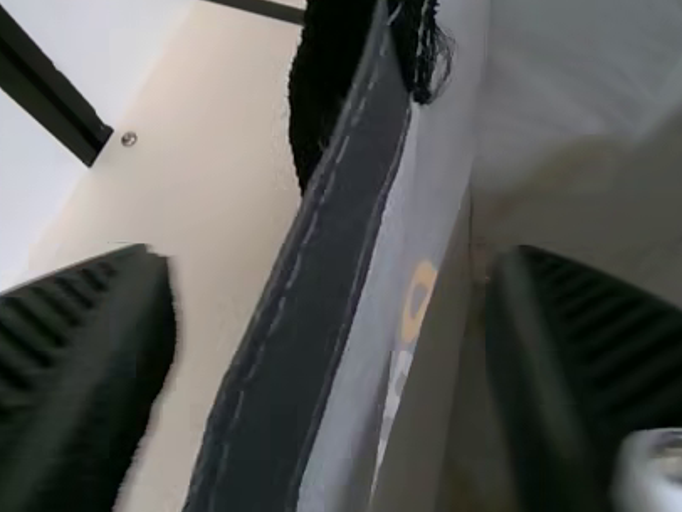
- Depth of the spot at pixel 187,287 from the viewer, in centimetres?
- The camera is 51.2 cm from the spot at pixel 187,287.
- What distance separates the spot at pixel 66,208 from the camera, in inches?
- Somewhere near 21.9 in.
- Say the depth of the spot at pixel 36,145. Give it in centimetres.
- About 50.9 cm.
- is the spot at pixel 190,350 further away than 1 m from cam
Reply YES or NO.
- NO.
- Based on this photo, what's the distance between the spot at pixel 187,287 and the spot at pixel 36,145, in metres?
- Roughly 0.160 m in a straight line.
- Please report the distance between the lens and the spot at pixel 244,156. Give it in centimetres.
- Looks like 54.6 cm.
